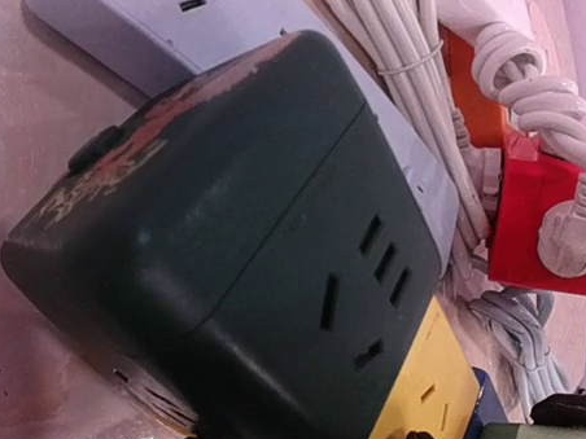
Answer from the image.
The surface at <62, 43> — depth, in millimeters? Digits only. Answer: 102
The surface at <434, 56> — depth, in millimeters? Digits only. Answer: 181
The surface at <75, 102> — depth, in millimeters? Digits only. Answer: 105
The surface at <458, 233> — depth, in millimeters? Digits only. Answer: 199
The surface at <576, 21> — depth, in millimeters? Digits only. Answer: 637
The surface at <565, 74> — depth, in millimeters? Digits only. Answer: 513
